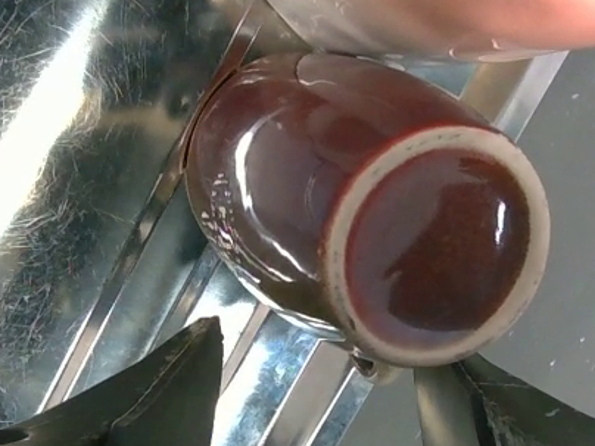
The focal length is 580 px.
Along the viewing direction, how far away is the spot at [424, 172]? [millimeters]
I'd estimate 90 millimeters.
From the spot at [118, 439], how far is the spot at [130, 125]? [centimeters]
About 10.2 centimeters, straight-line.
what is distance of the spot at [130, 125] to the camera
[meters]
I'd say 0.158 meters.
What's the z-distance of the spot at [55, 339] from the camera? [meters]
That's 0.165 meters.
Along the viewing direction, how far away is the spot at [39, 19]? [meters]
Somewhere near 0.147 meters.
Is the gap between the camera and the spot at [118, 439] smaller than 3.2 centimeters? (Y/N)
N
